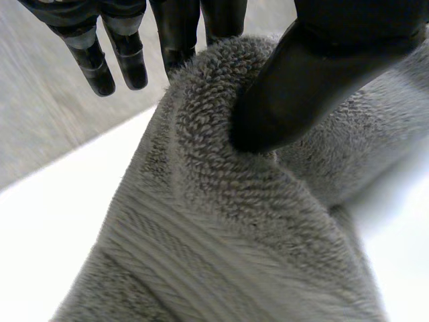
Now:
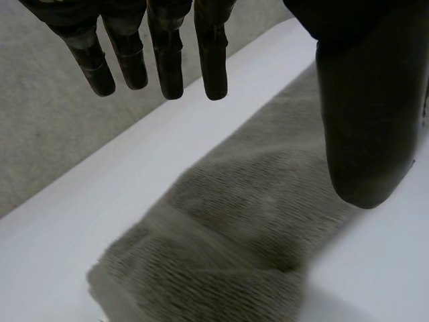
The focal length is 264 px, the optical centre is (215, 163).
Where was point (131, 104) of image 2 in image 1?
[71, 129]
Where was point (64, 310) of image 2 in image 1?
out of view
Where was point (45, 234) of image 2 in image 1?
out of view
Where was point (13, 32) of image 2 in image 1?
out of view
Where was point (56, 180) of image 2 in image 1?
out of view
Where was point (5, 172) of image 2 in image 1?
out of view
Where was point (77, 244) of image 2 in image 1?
out of view
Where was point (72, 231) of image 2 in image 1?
out of view
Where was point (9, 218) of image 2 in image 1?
out of view
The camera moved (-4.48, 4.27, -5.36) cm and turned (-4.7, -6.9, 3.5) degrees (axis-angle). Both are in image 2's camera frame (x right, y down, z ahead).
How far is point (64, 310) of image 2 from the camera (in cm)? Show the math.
Same point in image 1: out of view, so can't triangulate
Estimated depth ~ 25.5 cm
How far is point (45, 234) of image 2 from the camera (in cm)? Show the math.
Same point in image 1: out of view, so can't triangulate
Estimated depth ~ 39.8 cm
